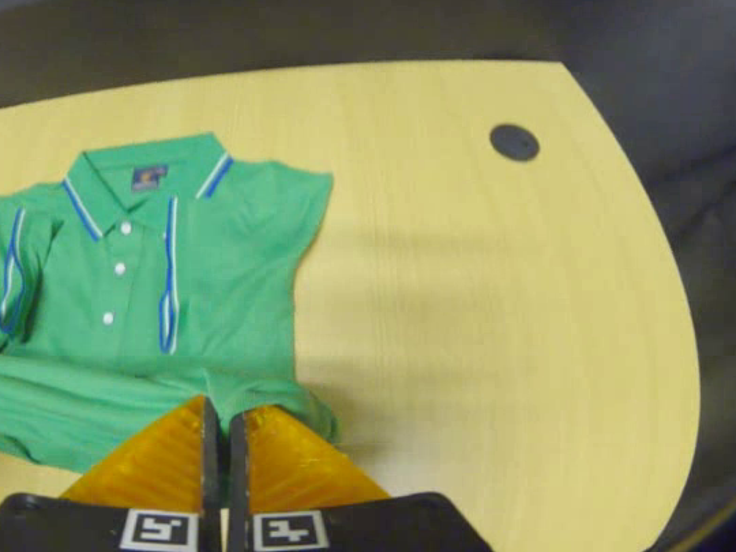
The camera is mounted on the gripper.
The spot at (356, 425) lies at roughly 29.1 cm from the camera.
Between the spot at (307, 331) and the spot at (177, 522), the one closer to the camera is the spot at (177, 522).
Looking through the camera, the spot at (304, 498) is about 8.8 cm away.
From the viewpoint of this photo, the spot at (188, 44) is 37.0 cm away.
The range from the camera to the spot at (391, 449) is 28.5 cm.
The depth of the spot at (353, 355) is 31.5 cm.
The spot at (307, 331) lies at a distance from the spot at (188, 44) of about 35.4 cm.
